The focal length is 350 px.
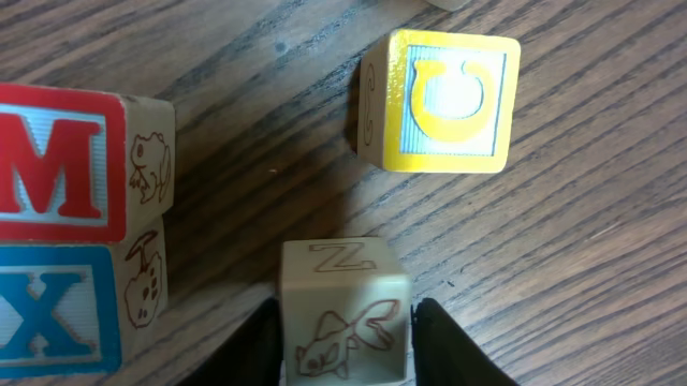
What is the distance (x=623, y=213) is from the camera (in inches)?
4.81

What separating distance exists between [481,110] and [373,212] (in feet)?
0.153

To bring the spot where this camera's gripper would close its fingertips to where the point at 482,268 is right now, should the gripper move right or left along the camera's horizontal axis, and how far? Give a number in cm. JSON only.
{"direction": "right", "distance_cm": 4.8}

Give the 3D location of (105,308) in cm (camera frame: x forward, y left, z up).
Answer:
(7.3, 5.1, -2.4)

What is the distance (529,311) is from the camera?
12.5 centimetres

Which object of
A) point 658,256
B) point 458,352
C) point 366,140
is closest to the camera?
point 458,352

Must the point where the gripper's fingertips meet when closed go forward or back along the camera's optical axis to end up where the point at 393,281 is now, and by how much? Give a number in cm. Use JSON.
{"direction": "back", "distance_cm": 1.7}

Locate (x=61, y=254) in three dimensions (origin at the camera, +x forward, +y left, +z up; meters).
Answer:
(0.069, 0.057, -0.012)

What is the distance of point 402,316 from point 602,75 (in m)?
0.101

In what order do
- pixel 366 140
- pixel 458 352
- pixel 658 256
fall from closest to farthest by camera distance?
1. pixel 458 352
2. pixel 366 140
3. pixel 658 256

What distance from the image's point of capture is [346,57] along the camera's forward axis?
0.099 metres

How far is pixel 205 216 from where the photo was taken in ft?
0.337

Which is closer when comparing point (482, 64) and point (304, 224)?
point (482, 64)

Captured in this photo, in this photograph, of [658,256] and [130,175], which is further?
[658,256]

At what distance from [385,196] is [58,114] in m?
0.081

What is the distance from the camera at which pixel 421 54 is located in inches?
2.77

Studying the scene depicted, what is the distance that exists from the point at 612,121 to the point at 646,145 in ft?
0.055

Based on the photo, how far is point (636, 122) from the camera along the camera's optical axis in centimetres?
11.6

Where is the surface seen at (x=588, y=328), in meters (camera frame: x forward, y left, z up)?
(0.131, -0.093, -0.051)

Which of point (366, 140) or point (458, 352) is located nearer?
point (458, 352)

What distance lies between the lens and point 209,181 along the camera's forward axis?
10.1 centimetres

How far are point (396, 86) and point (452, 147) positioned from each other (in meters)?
0.018

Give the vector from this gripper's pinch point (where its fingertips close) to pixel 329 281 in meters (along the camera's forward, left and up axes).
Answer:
(-0.018, 0.002, 0.014)

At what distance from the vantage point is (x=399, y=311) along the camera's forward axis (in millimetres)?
79

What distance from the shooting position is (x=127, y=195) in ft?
0.230

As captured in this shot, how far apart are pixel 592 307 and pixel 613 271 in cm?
1.5

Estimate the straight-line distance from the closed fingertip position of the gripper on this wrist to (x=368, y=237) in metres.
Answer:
0.026
